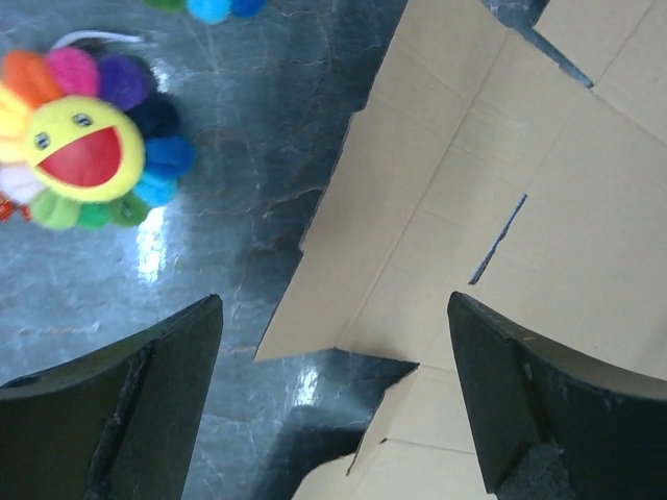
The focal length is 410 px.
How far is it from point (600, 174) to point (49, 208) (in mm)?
276

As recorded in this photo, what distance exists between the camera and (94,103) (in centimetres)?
14.6

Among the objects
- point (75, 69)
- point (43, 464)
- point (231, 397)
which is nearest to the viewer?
point (43, 464)

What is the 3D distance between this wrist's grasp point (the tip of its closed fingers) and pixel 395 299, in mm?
93

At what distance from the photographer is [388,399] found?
26.8 cm

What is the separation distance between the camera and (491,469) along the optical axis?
0.108m

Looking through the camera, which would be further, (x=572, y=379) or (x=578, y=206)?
(x=578, y=206)

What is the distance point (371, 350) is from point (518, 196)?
0.123m

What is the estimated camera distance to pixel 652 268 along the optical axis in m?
0.276

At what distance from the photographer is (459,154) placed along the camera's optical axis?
8.16 inches

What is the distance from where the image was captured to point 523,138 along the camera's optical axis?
0.695ft

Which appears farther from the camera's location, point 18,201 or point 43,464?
point 18,201

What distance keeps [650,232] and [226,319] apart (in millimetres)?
270

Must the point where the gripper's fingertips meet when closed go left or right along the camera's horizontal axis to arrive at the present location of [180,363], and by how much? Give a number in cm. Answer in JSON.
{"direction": "left", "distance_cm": 4.1}

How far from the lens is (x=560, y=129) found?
0.705 feet

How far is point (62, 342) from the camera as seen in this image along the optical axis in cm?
20.0

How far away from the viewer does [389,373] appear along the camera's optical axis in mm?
259

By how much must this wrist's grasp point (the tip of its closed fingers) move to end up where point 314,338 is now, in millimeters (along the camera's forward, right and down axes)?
(74, -12, 29)

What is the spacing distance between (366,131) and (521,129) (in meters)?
0.084

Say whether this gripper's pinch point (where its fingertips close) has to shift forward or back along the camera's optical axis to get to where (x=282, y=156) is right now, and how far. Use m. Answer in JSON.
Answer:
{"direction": "forward", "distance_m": 0.038}

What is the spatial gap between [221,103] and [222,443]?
0.652 feet

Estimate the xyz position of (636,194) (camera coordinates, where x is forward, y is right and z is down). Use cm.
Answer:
(24.5, 18.0, -3.5)

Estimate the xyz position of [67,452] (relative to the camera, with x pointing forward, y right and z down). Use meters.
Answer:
(0.065, -0.044, 0.032)

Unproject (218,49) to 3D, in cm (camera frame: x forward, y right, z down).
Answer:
(16.4, -4.9, -8.2)

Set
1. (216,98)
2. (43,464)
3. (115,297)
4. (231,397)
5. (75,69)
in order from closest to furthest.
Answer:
(43,464)
(75,69)
(216,98)
(115,297)
(231,397)

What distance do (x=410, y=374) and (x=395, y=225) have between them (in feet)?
0.346

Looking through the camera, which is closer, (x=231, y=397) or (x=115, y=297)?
(x=115, y=297)
